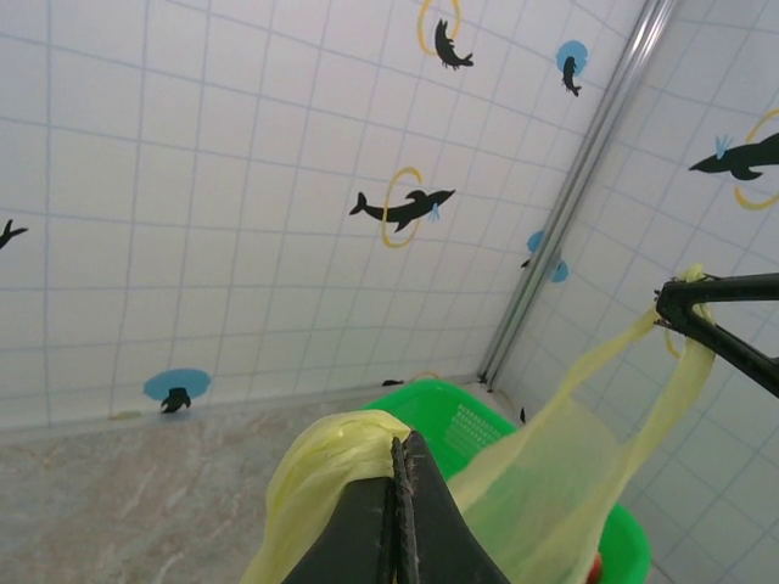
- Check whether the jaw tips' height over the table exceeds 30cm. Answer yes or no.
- yes
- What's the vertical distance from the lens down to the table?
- approx. 50.4cm
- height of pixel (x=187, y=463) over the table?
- approx. 0.0cm
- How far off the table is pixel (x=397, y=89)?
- approx. 49.7cm
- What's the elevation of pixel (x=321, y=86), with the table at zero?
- approx. 47.5cm
